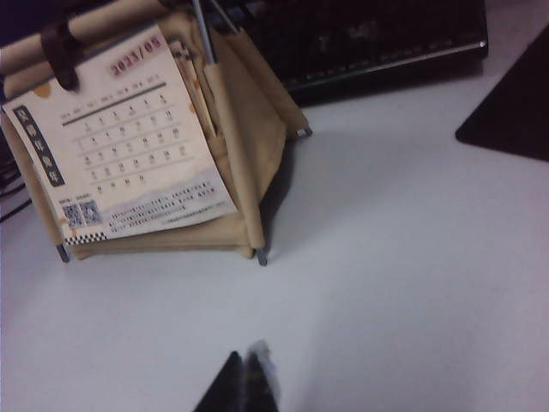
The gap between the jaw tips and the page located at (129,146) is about 0.191 meters.
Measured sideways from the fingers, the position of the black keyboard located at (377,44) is 0.083 meters to the right.
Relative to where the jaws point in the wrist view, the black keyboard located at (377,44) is 0.026 meters up.
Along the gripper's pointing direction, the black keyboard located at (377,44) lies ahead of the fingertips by 0.281 meters.
